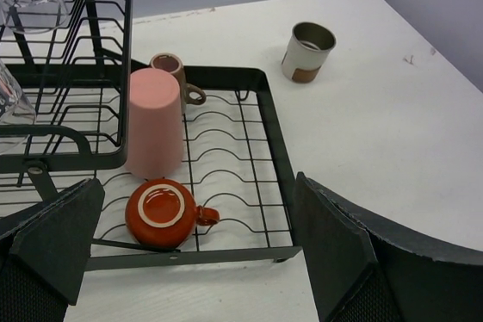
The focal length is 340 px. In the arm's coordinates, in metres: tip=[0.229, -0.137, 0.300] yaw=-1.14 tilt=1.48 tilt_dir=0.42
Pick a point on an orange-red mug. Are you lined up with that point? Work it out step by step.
Orange-red mug: at (162, 212)
Where the gripper would land, going straight down: (173, 320)
Offset right in the picture ≈ -0.020 m
Offset up in the picture ≈ 0.091 m
Picture right, in the arm's axes = (cos(yaw), sin(yaw)) = (cos(-1.14), sin(-1.14)) = (0.418, -0.909)
Picture up, in the arm's axes = (-sin(yaw), cos(yaw)) = (0.909, 0.418)
Move = offset right × picture right + offset up × picture up = -0.020 × (0.418, -0.909) + 0.091 × (0.909, 0.418) = (0.074, 0.056) m
New position = tip + move = (0.229, -0.137) + (0.074, 0.056) = (0.303, -0.081) m
Distance to move = √(0.074² + 0.056²) = 0.093 m
Lined up (within 0.02 m)? 0.093 ≥ 0.02, so no
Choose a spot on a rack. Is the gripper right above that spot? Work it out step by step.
Rack: at (276, 154)
Where the gripper would land, going straight down: (173, 320)
Offset right in the picture ≈ 0.131 m
Offset up in the picture ≈ 0.207 m
Picture right, in the arm's axes = (cos(yaw), sin(yaw)) = (cos(-1.14), sin(-1.14)) = (0.418, -0.909)
Picture up, in the arm's axes = (-sin(yaw), cos(yaw)) = (0.909, 0.418)
Move = offset right × picture right + offset up × picture up = 0.131 × (0.418, -0.909) + 0.207 × (0.909, 0.418) = (0.243, -0.033) m
New position = tip + move = (0.229, -0.137) + (0.243, -0.033) = (0.472, -0.170) m
Distance to move = √(0.243² + (-0.033)²) = 0.245 m
Lined up (within 0.02 m)? 0.245 ≥ 0.02, so no
